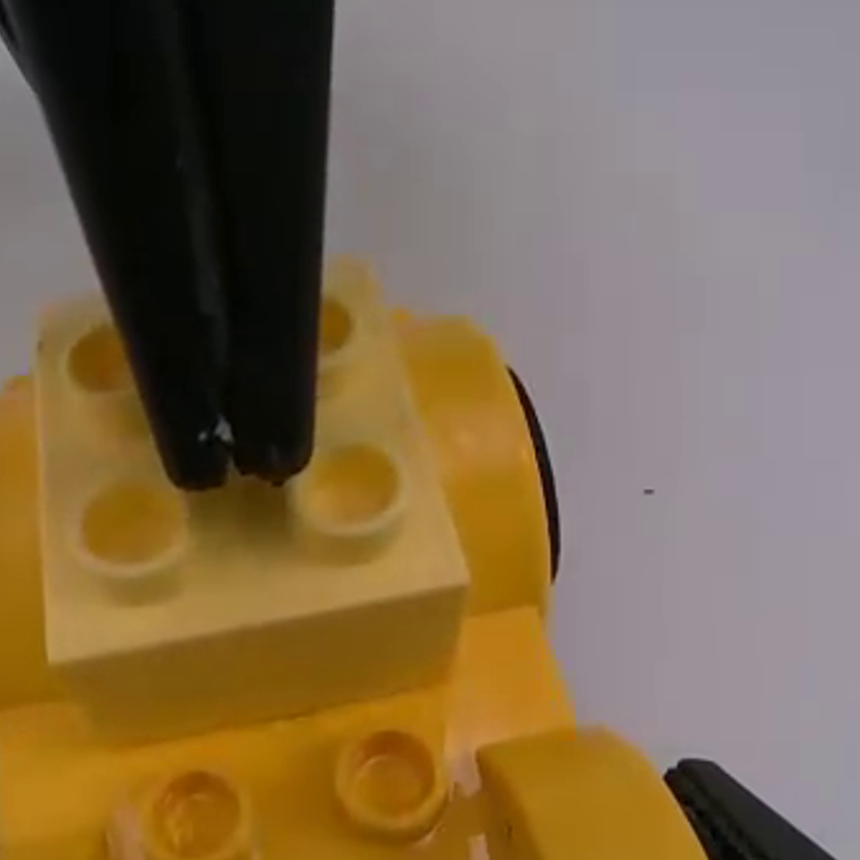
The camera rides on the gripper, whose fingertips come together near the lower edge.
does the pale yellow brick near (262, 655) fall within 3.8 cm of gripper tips yep
